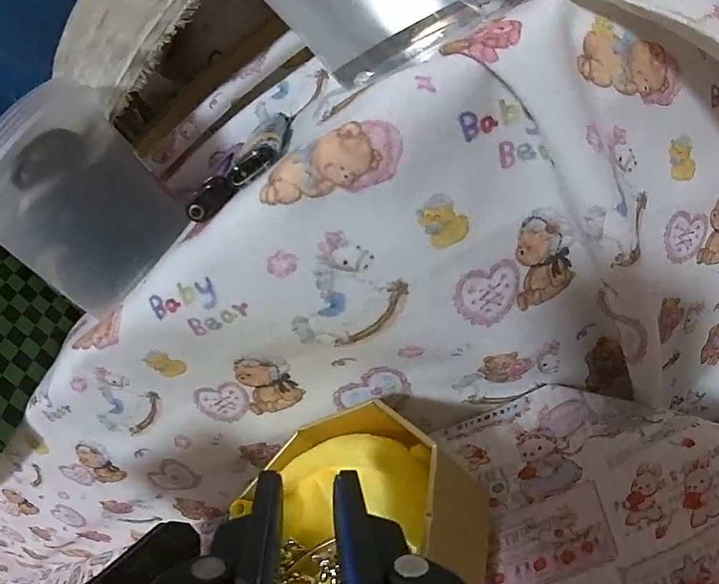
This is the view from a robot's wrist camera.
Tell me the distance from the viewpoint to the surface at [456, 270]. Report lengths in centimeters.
15.6 centimeters
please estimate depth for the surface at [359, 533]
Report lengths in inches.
3.2 inches
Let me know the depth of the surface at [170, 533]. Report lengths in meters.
0.136 meters
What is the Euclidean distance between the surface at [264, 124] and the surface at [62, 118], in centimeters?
9.9 centimeters
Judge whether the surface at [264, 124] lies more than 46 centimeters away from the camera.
Nope
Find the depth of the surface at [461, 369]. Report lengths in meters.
0.183 meters
